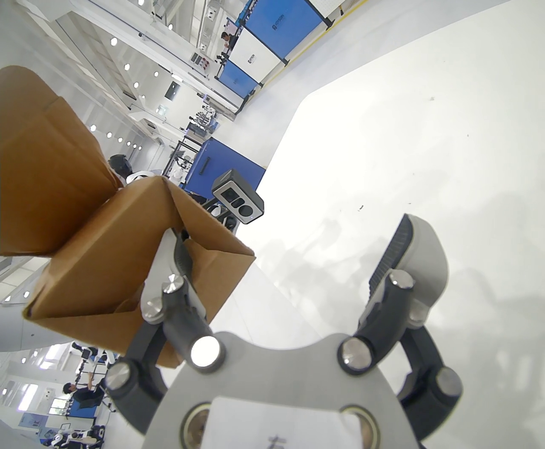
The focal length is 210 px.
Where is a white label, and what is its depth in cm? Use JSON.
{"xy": [241, 424], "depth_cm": 4.3}
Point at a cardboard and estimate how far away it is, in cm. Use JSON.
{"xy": [101, 234], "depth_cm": 11.2}
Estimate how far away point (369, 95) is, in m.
0.463
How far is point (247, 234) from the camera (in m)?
0.651
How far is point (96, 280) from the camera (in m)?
0.105
